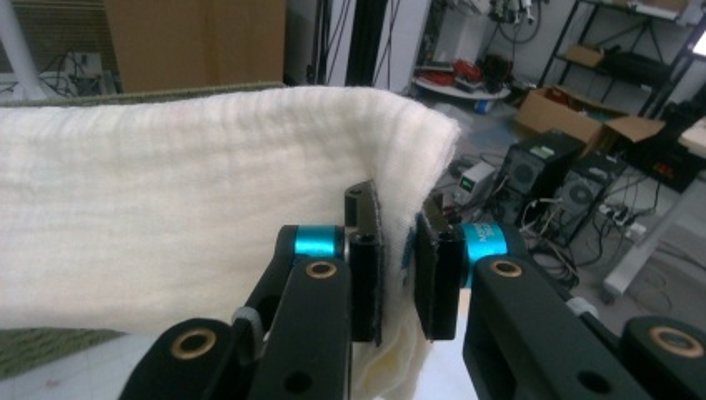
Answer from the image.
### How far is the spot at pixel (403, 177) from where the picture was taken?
0.3 ft

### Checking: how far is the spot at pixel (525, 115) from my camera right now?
8.1 ft

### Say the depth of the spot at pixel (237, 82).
6.1 ft

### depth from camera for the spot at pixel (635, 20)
8.1 ft

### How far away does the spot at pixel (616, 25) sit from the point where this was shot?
8.4 ft

